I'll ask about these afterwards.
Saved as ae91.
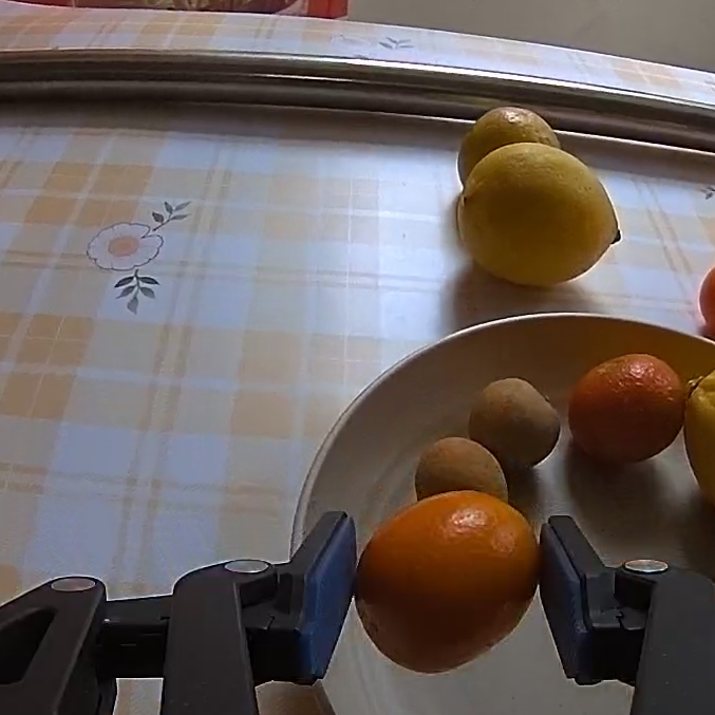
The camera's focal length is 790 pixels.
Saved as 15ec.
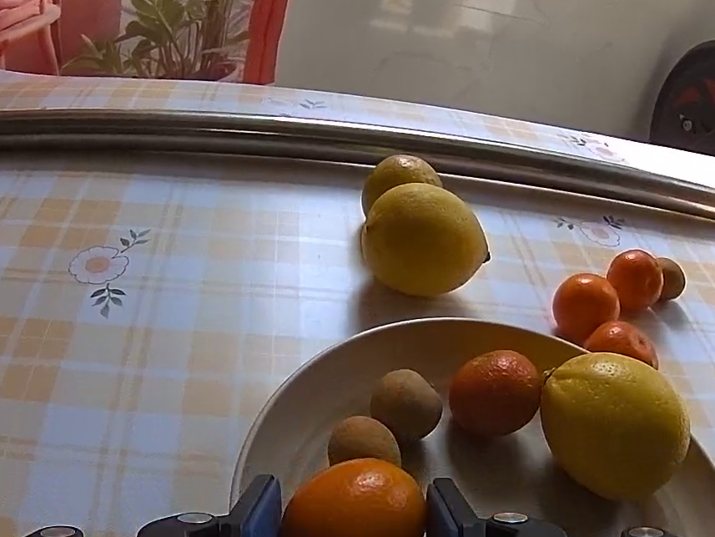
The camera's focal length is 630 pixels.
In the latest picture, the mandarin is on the right.
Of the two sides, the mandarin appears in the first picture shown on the right.
